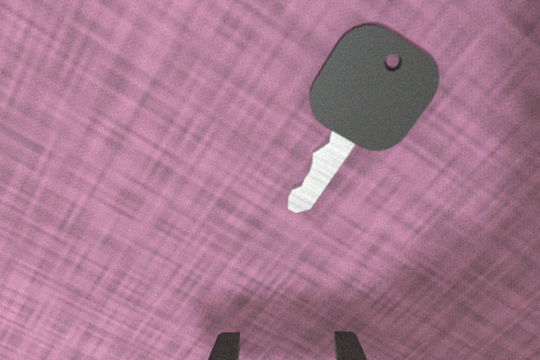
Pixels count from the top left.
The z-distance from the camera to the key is eleven centimetres.
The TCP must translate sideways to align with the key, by two centimetres right.
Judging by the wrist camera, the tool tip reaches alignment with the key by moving up.
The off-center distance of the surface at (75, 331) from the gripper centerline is seven centimetres left.
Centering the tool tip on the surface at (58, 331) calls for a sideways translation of seven centimetres left.
